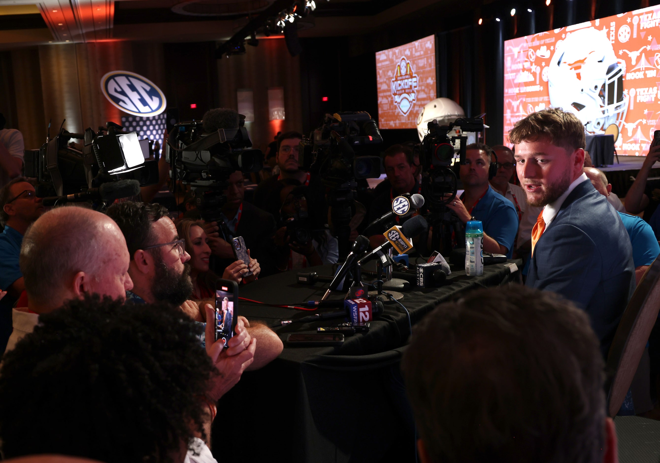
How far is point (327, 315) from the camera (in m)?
1.936
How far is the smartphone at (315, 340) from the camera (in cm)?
174.9
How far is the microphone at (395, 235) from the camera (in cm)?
221.1
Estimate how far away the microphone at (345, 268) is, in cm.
221.3
